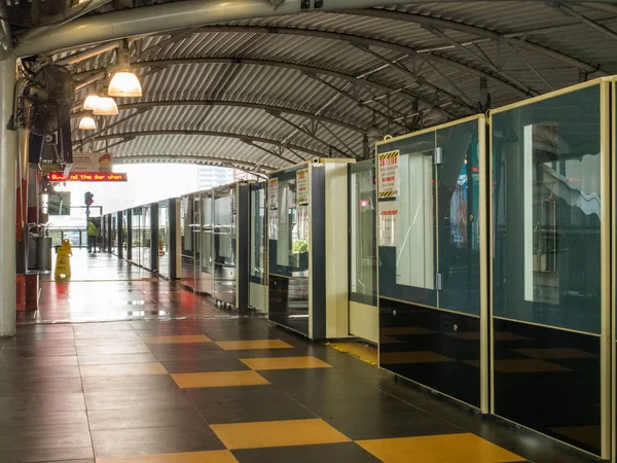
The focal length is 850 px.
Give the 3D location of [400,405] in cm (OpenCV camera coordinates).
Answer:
(79, 150, 727)

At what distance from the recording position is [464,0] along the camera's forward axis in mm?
12117

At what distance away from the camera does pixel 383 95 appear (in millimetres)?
32812

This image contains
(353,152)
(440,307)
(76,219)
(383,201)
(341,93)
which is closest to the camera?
(440,307)

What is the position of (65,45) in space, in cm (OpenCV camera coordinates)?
(-332, -254, 1155)

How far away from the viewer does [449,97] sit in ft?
103

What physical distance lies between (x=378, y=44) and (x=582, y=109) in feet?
66.2

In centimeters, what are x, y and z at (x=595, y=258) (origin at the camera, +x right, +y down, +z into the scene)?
(184, 17, 541)

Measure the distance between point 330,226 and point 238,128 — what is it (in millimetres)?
30898

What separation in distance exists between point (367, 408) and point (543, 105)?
9.54 feet

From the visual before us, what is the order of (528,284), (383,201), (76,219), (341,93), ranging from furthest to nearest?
(76,219)
(341,93)
(383,201)
(528,284)

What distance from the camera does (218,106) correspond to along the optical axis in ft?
120

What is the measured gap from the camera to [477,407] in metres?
6.76

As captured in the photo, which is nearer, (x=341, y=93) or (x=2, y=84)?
(x=2, y=84)

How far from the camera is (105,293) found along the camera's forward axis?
18.8 meters

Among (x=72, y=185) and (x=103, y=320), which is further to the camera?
(x=72, y=185)

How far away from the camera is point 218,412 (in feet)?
22.9

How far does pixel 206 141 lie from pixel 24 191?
31.1 metres

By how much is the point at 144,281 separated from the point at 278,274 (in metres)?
11.4

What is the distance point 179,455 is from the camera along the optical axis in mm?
5703

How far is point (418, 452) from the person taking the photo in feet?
19.1

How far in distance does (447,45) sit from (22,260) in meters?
15.2

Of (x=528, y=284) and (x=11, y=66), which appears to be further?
(x=11, y=66)
